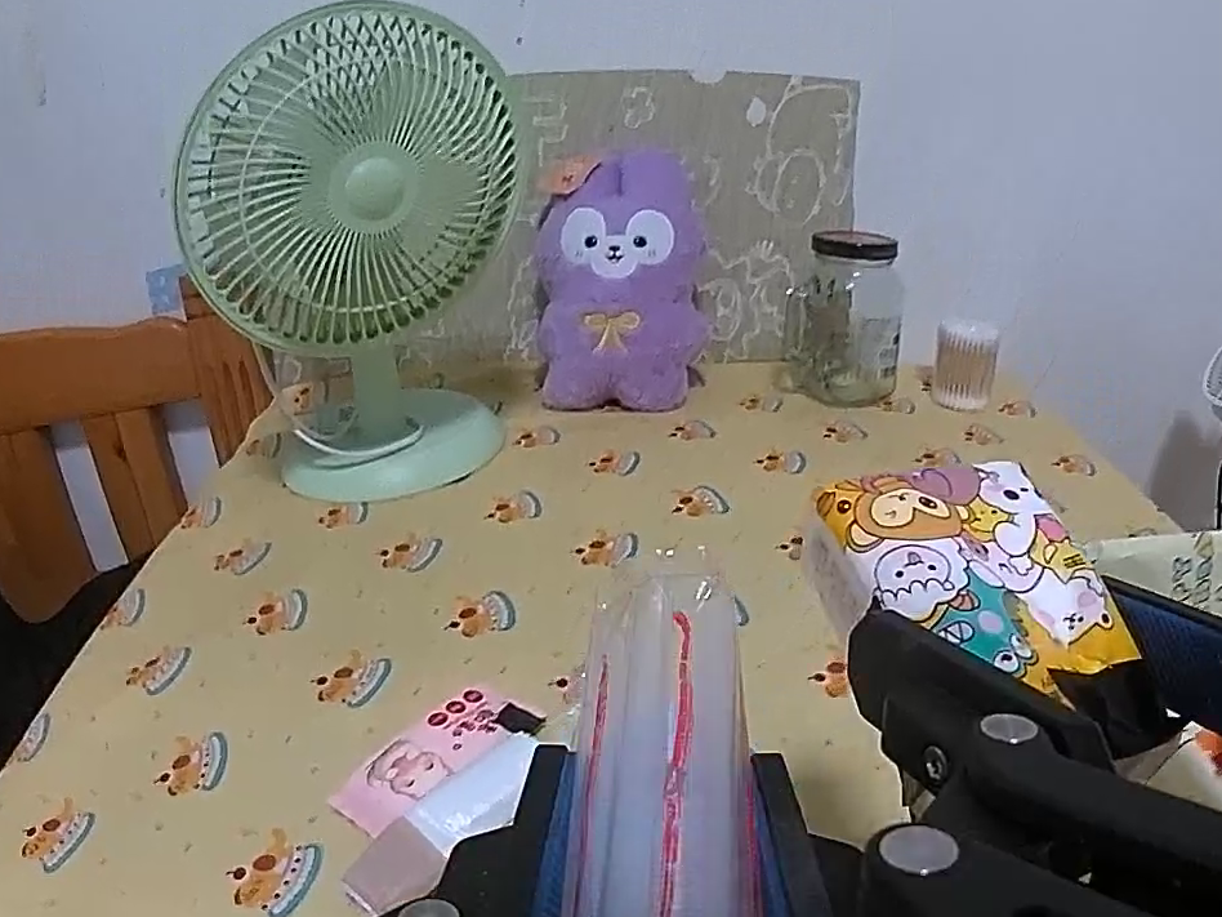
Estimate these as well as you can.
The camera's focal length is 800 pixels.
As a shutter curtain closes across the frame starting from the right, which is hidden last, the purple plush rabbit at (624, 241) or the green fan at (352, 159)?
the green fan
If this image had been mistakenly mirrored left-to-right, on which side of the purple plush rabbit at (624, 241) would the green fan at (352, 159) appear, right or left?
right
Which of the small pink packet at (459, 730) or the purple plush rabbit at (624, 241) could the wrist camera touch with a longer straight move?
the purple plush rabbit
